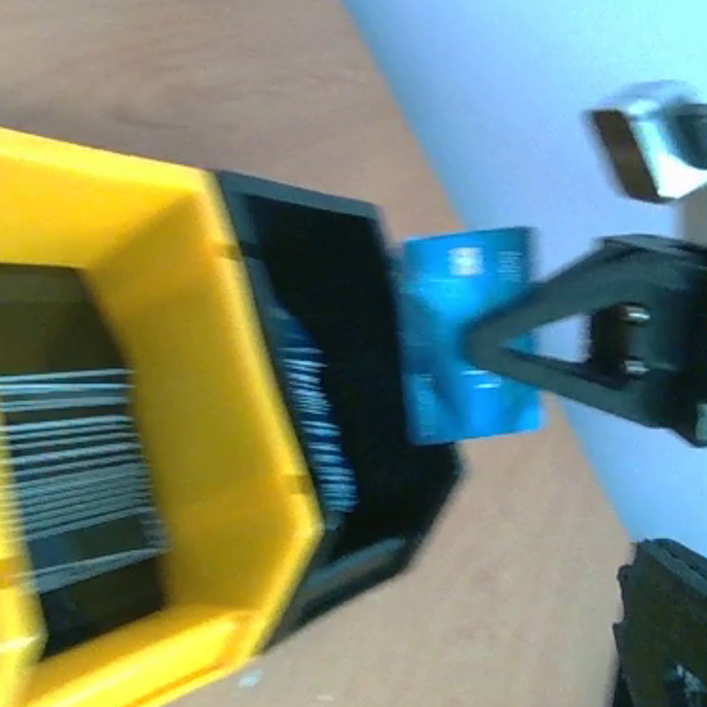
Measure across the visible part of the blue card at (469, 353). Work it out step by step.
Physical span ~ 8.4 cm
Edges: (462, 233), (475, 437)
Apparent span = sqrt((475 - 462)**2 + (437 - 233)**2) = 204 px
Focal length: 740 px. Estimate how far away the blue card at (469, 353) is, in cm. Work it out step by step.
Depth = focal length * physical span / apparent span = 740 * 8.4 / 204 = 30.5 cm
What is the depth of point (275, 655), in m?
0.324
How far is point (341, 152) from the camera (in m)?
0.545
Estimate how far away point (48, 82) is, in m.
0.349
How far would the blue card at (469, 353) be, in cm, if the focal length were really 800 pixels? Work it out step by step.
Depth = focal length * physical span / apparent span = 800 * 8.4 / 204 = 32.9 cm
